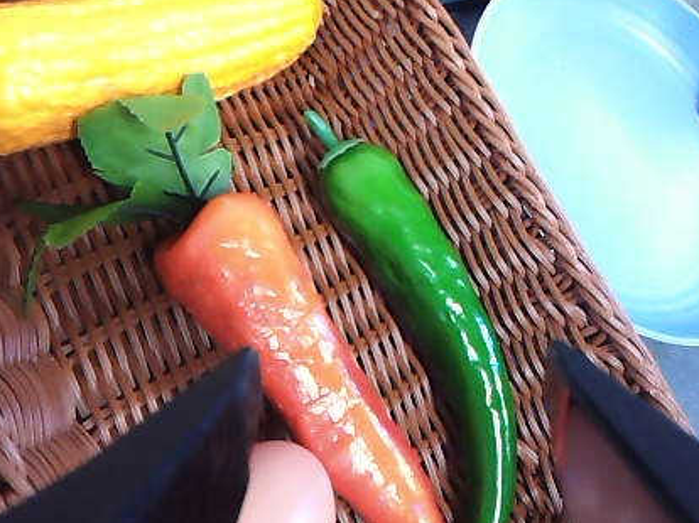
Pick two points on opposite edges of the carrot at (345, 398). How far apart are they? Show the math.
Physical size ≈ 12.5 cm
Endpoints: (195, 219), (438, 508)
Apparent size = √((438 − 195)² + (508 − 219)²) = 378 px
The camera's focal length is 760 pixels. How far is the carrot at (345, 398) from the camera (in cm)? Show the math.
Distance = focal length × physical size ÷ apparent size = 760 × 12.5 ÷ 378 = 25.1 cm
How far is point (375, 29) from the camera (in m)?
0.302
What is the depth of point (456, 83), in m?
0.288
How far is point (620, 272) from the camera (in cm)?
36.8
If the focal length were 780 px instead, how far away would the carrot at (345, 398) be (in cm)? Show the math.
Distance = focal length × physical size ÷ apparent size = 780 × 12.5 ÷ 378 = 25.8 cm
